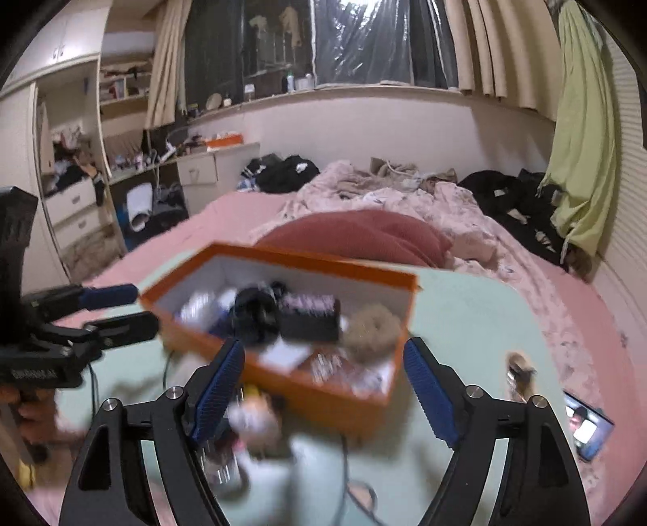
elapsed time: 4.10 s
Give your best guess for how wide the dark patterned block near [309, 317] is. roughly 5.7 cm
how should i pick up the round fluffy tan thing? squeeze it gently, it looks soft
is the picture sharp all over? no, it's a bit blurry, especially the things on and around the table.
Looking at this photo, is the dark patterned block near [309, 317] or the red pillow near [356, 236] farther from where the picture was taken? The red pillow, by depth.
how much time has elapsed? 4.10 s
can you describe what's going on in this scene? a gripper with dark jaws and blue pads is held over a pale green table with an open orange-edged box full of small items. behind it is a messy pink bed with rumpled blankets and dark clothes, plus curtains, windows and cluttered shelves. part of another dark device and a hand show at the left.
